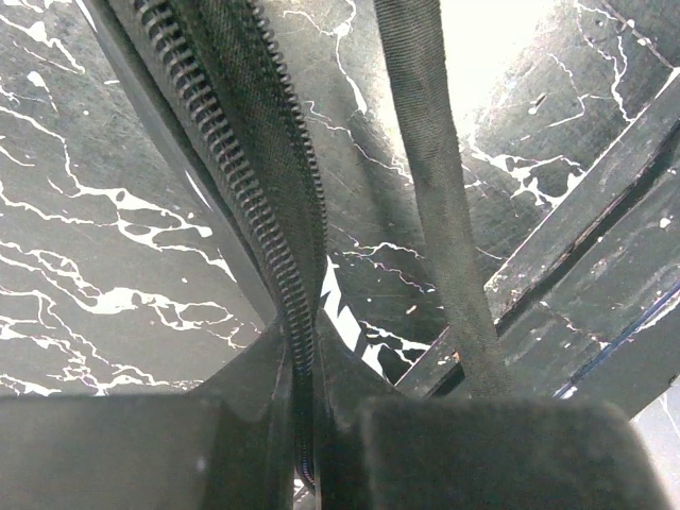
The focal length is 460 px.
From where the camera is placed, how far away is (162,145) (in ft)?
0.75

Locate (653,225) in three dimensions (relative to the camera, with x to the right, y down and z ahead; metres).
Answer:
(0.179, -0.017, 0.273)

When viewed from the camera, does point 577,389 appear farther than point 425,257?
Yes

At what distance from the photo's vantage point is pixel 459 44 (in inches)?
8.74

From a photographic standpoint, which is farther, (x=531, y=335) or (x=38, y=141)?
(x=531, y=335)

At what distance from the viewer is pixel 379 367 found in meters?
0.29

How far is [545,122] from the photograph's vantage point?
241mm

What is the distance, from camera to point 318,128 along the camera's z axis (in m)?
0.23

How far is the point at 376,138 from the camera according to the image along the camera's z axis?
0.774 feet

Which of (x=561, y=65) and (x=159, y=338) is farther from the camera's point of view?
(x=159, y=338)

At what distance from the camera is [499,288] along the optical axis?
280 millimetres

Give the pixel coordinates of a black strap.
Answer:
(431, 159)

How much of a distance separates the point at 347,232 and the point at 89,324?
0.16 meters

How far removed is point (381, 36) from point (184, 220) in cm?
13.5

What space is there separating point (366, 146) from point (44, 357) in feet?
0.75

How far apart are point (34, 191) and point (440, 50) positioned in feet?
0.71

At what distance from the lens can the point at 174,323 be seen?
267 millimetres

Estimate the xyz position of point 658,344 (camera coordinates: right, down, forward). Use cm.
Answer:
(20.1, 5.7, 30.1)
